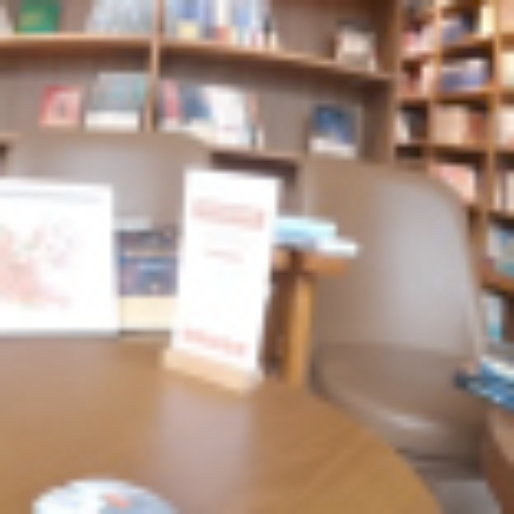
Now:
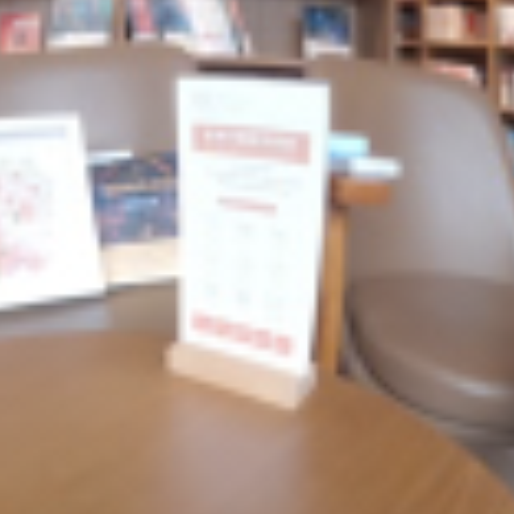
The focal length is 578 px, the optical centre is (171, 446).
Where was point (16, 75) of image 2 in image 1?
[61, 146]
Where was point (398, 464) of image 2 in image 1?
[311, 426]
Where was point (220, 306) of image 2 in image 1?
[200, 323]
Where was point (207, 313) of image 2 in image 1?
[191, 327]
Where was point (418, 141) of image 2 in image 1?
[389, 231]
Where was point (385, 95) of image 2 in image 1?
[366, 189]
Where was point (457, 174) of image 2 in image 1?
[421, 261]
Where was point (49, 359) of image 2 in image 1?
[79, 352]
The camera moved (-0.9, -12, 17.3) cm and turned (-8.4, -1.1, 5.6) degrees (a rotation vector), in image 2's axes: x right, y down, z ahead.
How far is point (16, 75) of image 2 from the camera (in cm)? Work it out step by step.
Same point in image 1: (61, 146)
Lens distortion: too large to triangulate
Estimated depth ≈ 82.4 cm
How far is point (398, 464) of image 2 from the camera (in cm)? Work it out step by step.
Same point in image 1: (311, 426)
Lens distortion: too large to triangulate
Estimated depth ≈ 34.5 cm
